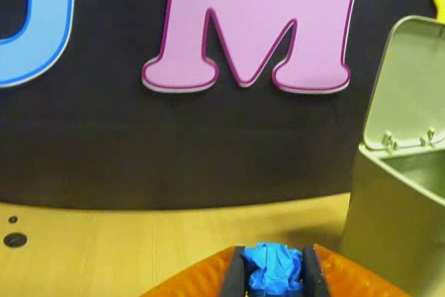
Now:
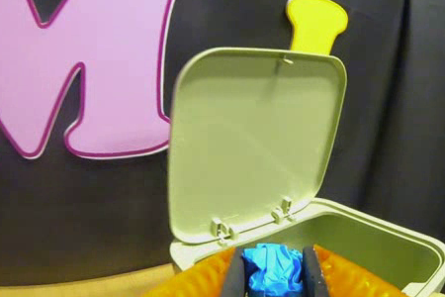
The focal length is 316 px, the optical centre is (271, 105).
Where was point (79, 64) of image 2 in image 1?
[293, 20]
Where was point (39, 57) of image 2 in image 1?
[265, 12]
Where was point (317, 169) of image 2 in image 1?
out of view
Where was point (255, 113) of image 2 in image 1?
[425, 61]
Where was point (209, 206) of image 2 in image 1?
[385, 122]
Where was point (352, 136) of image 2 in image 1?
out of view
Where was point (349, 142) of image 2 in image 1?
out of view
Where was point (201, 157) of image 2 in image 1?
[392, 84]
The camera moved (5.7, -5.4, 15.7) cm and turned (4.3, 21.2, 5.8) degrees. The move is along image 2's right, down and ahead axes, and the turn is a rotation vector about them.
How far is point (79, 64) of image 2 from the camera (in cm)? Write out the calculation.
Same point in image 1: (293, 20)
Lens distortion: too large to triangulate
Estimated depth ≈ 30.0 cm
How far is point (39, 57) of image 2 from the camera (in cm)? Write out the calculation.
Same point in image 1: (265, 12)
Lens distortion: too large to triangulate
Estimated depth ≈ 26.3 cm
